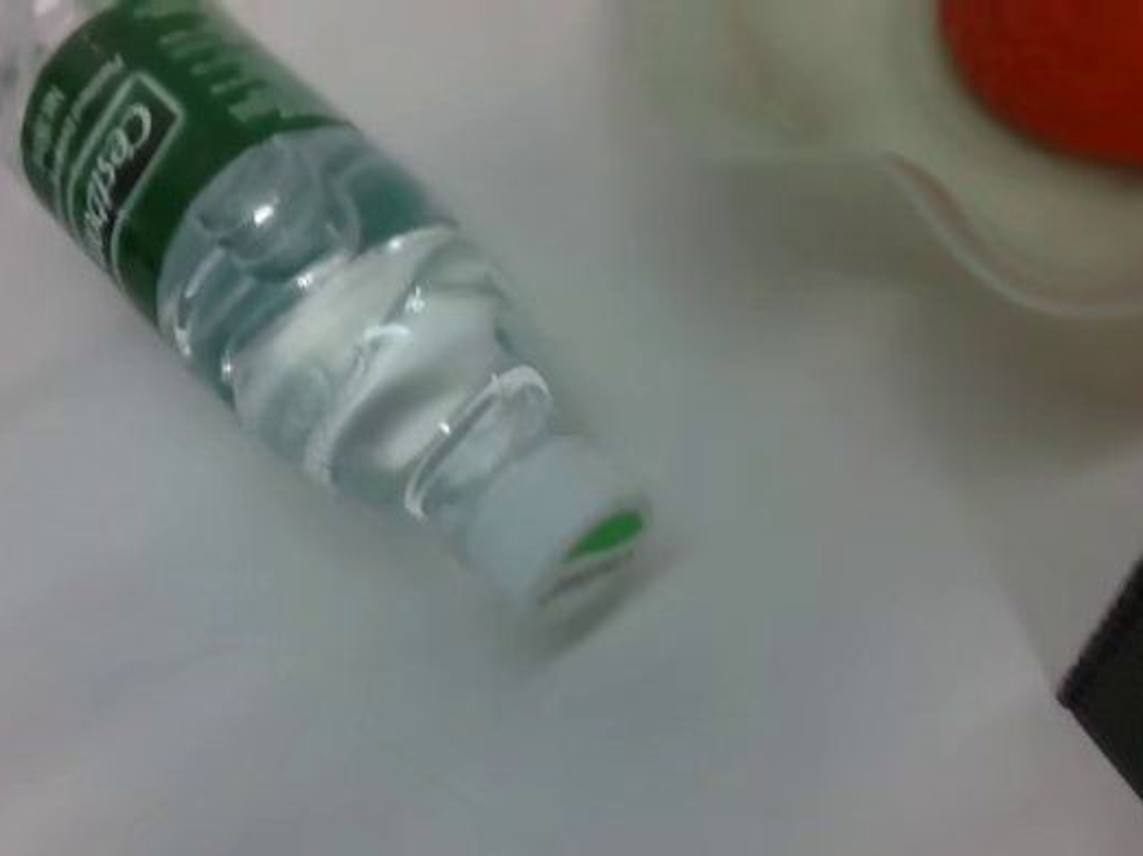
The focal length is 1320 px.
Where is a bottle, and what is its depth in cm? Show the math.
Position in the image: (296, 263)
Endpoints: (205, 384), (421, 185)
Size in the image = √((421 - 205)² + (384 - 185)²) = 294 px
Physical size ≈ 5.9 cm
Distance from the camera = focal length × physical size / size in the image = 1320 × 5.9 / 294 = 26.5 cm
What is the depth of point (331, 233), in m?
0.25
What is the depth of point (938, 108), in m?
0.30
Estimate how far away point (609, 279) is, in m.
0.30
